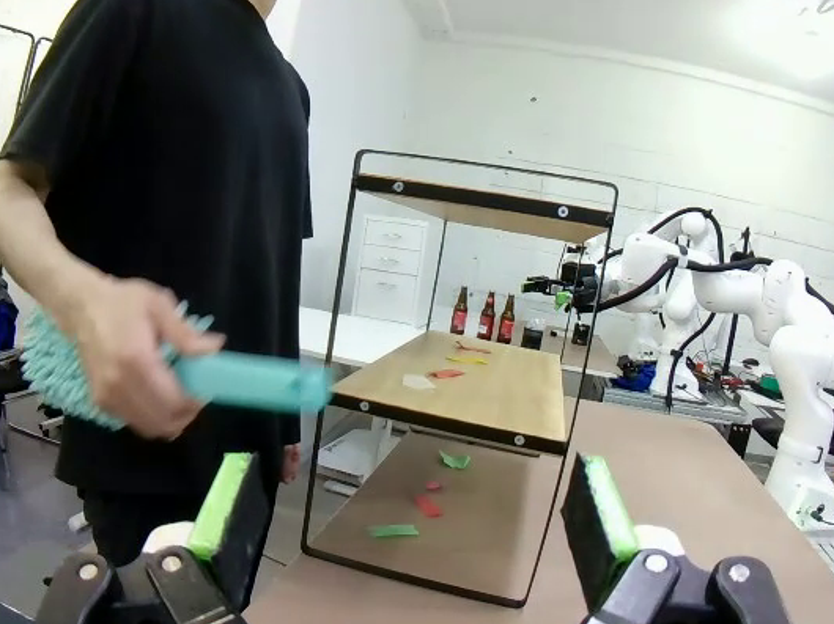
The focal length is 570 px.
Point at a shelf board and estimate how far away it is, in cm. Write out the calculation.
Position in the image: (567, 222)
Edge pixels: (356, 186), (606, 229)
Apparent size = sqrt((606 - 356)^2 + (229 - 186)^2) = 254 px
Real size: about 19.8 cm
Depth = focal length * real size / apparent size = 570 * 19.8 / 254 = 44.4 cm
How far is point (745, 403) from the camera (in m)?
2.137
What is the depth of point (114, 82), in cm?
48.3
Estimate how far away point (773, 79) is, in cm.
346.6
